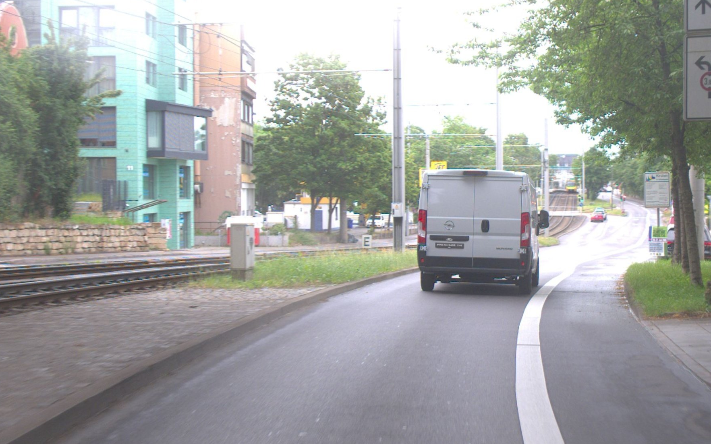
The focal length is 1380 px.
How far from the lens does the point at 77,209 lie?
60519mm

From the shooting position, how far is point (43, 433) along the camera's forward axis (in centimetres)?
808

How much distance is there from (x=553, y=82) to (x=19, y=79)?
32.1m

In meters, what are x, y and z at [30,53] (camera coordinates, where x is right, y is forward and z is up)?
(-13.62, 57.59, 7.01)

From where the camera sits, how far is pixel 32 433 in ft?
26.3

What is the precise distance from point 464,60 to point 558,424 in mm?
17566

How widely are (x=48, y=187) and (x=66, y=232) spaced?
93.7 inches

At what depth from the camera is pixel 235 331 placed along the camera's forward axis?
14.6 m

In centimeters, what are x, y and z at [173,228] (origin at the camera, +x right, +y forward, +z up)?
(-938, 7109, -30)

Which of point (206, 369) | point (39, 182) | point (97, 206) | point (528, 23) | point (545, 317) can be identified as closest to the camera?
point (206, 369)

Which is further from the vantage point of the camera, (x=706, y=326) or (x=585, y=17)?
(x=585, y=17)

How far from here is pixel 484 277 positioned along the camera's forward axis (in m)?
24.2

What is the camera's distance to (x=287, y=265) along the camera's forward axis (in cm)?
2677

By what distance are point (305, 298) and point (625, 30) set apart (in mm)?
8739

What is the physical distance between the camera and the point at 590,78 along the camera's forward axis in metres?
29.2

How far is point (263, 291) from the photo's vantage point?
863 inches

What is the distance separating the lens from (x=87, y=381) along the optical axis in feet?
33.9

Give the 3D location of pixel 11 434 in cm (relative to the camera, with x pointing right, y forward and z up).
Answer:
(-200, 800, -122)

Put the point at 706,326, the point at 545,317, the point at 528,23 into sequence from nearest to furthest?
the point at 706,326
the point at 545,317
the point at 528,23

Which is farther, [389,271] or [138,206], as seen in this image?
[138,206]

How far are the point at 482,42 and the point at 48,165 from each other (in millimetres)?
36059

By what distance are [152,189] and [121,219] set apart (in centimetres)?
1537

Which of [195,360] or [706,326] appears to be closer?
[195,360]
